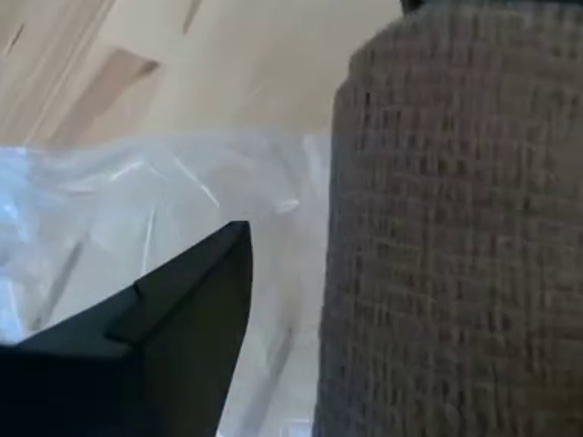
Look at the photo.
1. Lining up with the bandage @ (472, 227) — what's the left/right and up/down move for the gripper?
Right 0.5 cm and up 2.9 cm.
